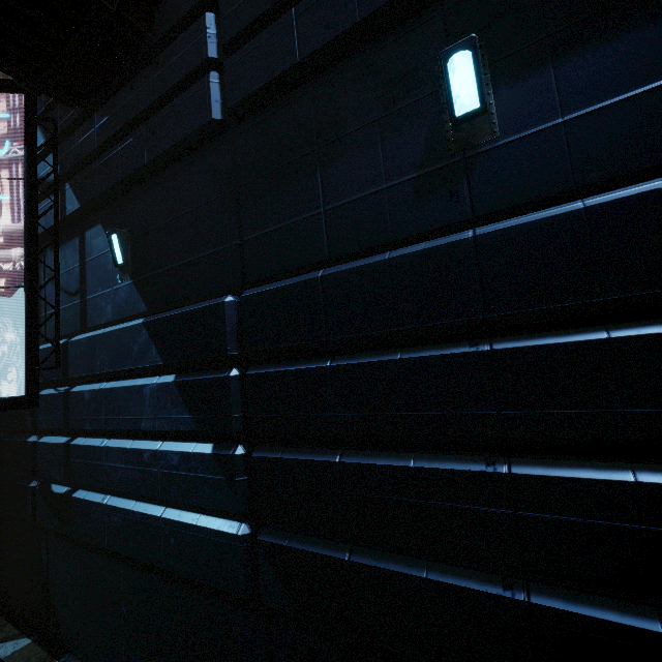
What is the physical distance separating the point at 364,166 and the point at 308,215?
0.81m

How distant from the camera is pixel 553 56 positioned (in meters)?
2.69

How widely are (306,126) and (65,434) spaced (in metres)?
7.29

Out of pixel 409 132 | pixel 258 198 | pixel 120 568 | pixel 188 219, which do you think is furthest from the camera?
pixel 120 568

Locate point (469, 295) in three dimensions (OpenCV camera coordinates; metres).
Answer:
(1.14, -0.30, 2.74)

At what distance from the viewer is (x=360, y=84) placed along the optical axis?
3582mm

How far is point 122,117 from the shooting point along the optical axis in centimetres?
564

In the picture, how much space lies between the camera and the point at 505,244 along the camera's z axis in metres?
2.62

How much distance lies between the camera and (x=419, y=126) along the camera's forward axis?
3232 millimetres

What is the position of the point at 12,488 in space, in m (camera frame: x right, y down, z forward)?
(-7.05, 3.50, 7.34)

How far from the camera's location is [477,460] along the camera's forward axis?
2713 millimetres

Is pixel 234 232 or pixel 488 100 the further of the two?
pixel 234 232

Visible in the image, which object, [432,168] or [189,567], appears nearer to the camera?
[432,168]

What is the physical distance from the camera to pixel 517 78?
2.82 m

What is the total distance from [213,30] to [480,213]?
183 inches

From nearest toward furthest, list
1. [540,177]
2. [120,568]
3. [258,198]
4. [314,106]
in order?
[540,177] < [314,106] < [258,198] < [120,568]

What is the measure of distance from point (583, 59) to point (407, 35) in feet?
5.45

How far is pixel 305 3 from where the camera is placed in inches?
147

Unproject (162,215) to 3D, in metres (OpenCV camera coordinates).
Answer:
(-2.69, -1.85, 5.30)

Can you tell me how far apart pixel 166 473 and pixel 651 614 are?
199 inches

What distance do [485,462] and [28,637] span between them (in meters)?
9.97

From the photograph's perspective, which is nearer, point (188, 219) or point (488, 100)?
point (488, 100)

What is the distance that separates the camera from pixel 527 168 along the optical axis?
9.04ft
